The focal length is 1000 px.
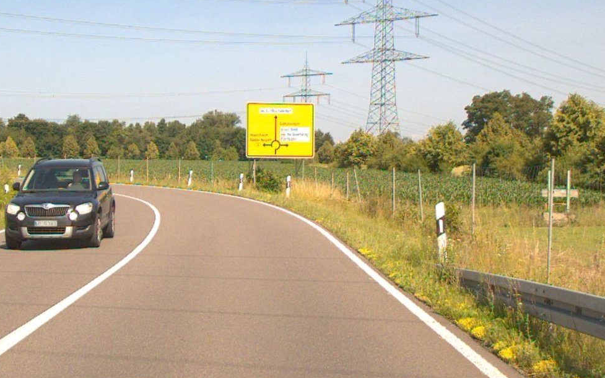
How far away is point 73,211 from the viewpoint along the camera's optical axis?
62.7ft

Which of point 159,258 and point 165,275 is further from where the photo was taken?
point 159,258

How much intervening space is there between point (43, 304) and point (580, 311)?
18.6ft

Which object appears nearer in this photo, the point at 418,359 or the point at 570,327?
the point at 418,359

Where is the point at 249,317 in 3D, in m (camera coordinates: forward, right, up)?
(10.10, -0.54, -1.23)

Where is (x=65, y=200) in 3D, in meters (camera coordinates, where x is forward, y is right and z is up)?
(19.02, -4.57, -0.22)

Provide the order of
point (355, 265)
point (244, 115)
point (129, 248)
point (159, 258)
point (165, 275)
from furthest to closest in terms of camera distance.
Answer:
point (244, 115)
point (129, 248)
point (159, 258)
point (355, 265)
point (165, 275)

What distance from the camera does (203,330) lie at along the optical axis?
30.3ft

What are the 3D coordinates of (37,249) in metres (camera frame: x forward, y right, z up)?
(18.26, -4.91, -1.08)

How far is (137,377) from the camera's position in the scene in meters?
7.12

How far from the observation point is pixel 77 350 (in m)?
8.12

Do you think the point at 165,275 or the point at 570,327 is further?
the point at 165,275

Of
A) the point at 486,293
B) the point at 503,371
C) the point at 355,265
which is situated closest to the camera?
the point at 503,371

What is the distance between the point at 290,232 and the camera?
21.9m

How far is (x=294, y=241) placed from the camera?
19563 millimetres

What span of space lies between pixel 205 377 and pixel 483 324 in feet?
10.8

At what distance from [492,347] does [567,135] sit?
75755 millimetres

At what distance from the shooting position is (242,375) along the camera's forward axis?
726 cm

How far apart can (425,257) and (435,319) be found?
14.3 feet

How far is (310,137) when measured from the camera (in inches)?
1984

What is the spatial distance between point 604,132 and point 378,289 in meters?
66.2

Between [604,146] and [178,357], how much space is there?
71.8m

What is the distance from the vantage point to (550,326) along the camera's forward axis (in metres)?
9.05
